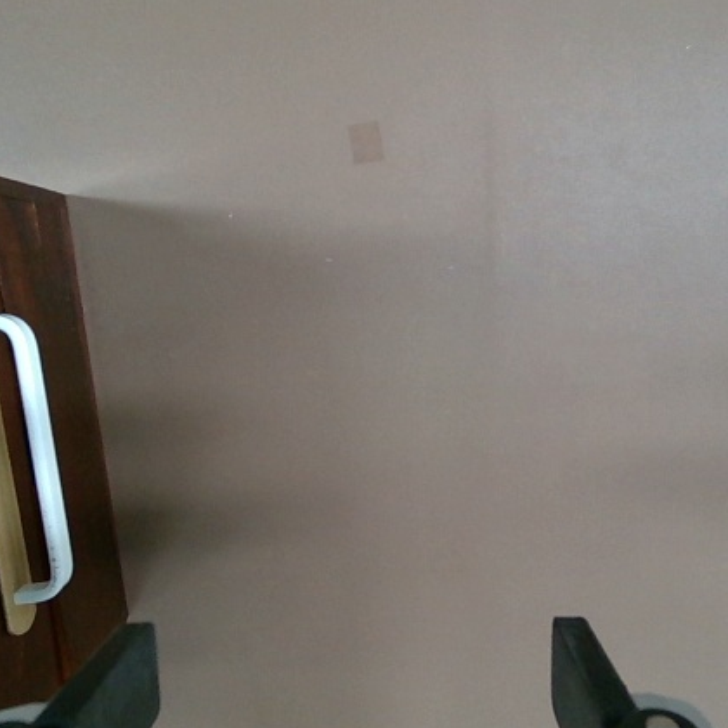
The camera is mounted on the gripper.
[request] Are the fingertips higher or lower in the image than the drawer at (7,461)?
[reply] Lower
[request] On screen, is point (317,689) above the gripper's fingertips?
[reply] No
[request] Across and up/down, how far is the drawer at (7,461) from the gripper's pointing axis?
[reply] 21.4 centimetres left and 3.0 centimetres down
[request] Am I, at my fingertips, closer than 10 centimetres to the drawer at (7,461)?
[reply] No
